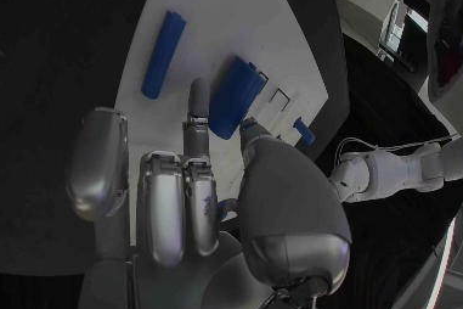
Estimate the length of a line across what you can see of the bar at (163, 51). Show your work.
Actual span ≈ 5.1 cm
Endpoints: (147, 97), (177, 14)
Span in pixels = √((177 − 147)² + (97 − 14)²) = 88 px
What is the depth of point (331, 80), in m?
0.298
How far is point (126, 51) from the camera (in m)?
0.097
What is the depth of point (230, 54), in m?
0.142
